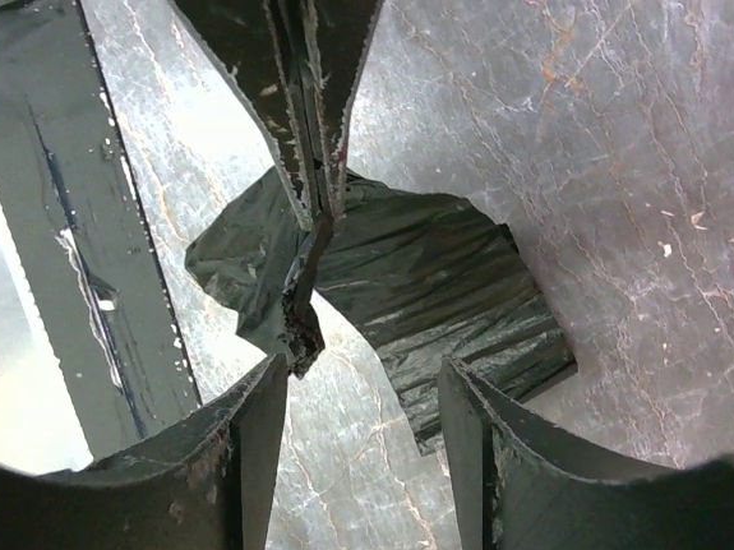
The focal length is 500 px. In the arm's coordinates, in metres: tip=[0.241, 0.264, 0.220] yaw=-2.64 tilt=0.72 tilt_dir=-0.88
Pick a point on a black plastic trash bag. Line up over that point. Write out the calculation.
Black plastic trash bag: pixel (430, 280)
Going straight down, the gripper lands at: (409, 283)
Error right in the image ≈ 0.014 m
Error up in the image ≈ 0.003 m
Image right, in the arm's axes = (cos(yaw), sin(yaw)) = (cos(-2.64), sin(-2.64)) = (-0.877, -0.481)
Image up, in the arm's axes = (-sin(yaw), cos(yaw)) = (0.481, -0.877)
Move = error right · image right + error up · image up = 0.014 · (-0.877, -0.481) + 0.003 · (0.481, -0.877) = (-0.011, -0.009) m
Goal = tip + move = (0.241, 0.264) + (-0.011, -0.009) = (0.230, 0.255) m
Distance to move = √((-0.011)² + (-0.009)²) = 0.014 m
Already lined up (within 0.02 m)? 0.014 < 0.02, so yes
